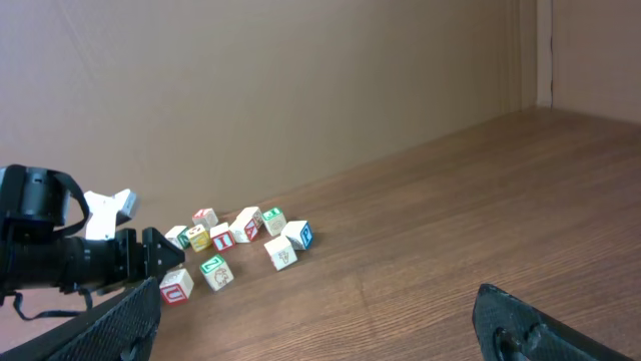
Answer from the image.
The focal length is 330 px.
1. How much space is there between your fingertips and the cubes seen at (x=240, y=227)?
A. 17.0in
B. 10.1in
A. 17.0in
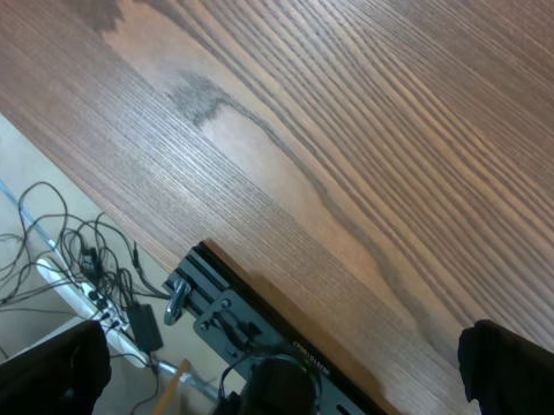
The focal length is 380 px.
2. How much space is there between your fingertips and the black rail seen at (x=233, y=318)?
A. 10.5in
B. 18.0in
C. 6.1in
A. 10.5in
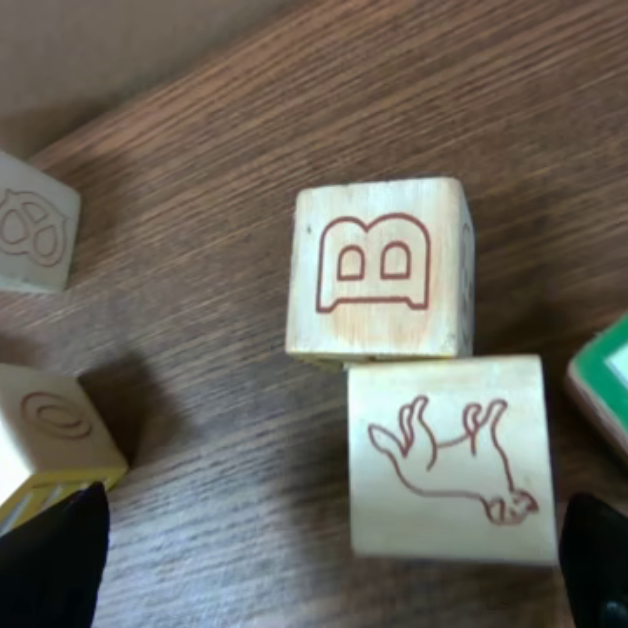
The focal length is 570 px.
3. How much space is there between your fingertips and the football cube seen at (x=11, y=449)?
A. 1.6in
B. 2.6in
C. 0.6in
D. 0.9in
B. 2.6in
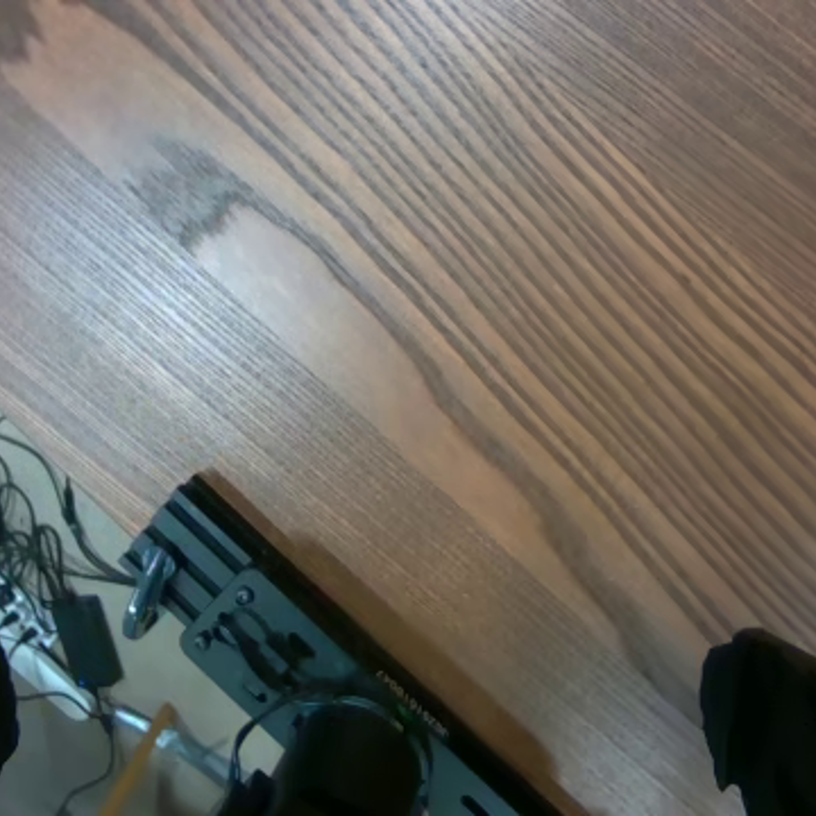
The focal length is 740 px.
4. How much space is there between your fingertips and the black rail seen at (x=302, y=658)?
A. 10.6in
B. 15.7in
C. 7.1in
A. 10.6in
